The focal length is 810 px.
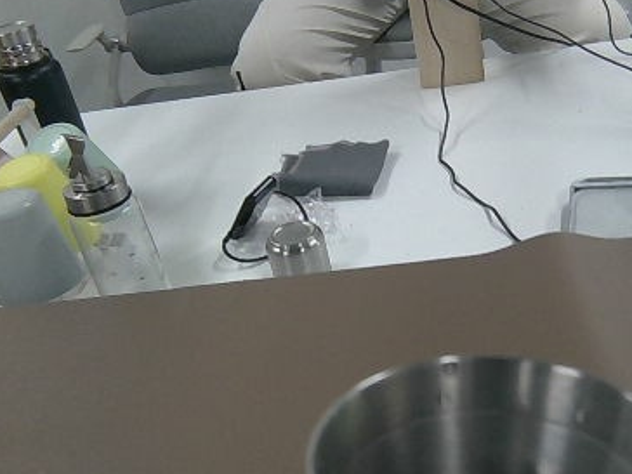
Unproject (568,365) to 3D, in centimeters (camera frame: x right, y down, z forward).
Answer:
(15.3, 7.8, 47.7)

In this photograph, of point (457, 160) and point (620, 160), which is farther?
point (457, 160)

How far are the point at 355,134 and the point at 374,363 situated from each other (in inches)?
23.81

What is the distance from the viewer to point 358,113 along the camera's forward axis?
113.8cm

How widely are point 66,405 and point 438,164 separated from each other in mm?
554

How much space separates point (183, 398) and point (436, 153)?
55.3cm

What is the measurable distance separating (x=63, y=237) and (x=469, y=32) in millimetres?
651

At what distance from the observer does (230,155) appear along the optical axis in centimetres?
109.9

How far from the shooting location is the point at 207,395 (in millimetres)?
528

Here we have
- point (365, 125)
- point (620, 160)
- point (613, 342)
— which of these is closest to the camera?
point (613, 342)

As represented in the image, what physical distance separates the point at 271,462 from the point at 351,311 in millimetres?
140

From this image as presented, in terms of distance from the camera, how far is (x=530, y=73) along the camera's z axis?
1143 mm

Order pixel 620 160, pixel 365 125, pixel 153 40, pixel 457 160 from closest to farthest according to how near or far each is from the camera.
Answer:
pixel 620 160, pixel 457 160, pixel 365 125, pixel 153 40

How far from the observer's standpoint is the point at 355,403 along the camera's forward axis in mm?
227

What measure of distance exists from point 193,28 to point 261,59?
3.404 ft

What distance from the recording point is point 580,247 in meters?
0.571

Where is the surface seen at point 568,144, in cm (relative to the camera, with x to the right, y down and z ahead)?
(30.0, -11.0, 93.8)

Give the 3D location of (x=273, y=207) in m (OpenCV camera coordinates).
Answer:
(-0.047, -0.033, 0.917)

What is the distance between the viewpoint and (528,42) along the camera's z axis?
127.7cm

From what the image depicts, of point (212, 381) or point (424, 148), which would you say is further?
point (424, 148)

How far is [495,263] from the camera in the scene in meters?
0.582

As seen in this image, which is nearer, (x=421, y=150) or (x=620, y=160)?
(x=620, y=160)

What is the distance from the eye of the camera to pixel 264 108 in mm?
1223
